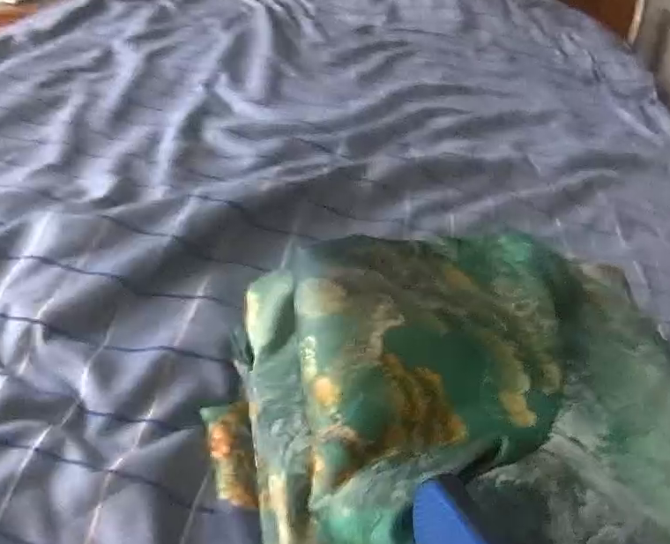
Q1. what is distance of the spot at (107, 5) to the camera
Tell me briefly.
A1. Roughly 1008 millimeters from the viewpoint.

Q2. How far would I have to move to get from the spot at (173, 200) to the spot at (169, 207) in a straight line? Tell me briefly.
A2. That's roughly 9 millimeters.

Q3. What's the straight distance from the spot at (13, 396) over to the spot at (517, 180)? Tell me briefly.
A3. I get 587 millimeters.

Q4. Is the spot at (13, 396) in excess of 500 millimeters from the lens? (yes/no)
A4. No

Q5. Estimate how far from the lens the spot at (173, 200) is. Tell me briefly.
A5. Close to 409 millimeters.

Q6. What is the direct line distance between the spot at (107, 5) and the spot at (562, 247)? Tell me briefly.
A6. Roughly 1014 millimeters in a straight line.

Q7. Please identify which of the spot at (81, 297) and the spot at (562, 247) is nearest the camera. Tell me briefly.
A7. That's the spot at (81, 297).

